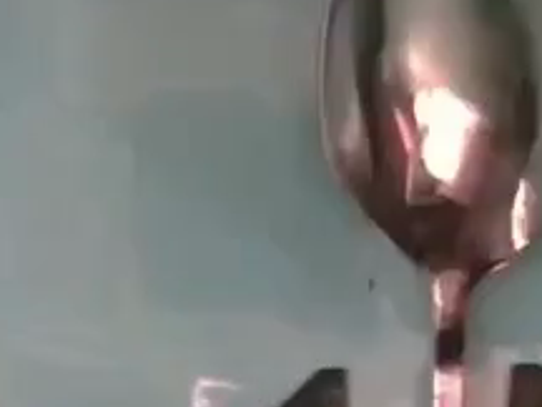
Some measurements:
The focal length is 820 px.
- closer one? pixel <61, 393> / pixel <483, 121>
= pixel <483, 121>
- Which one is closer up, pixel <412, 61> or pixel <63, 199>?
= pixel <412, 61>
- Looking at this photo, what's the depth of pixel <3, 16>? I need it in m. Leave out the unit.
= 0.123
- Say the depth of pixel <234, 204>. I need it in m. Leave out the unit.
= 0.123
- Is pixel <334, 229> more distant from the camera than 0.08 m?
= yes
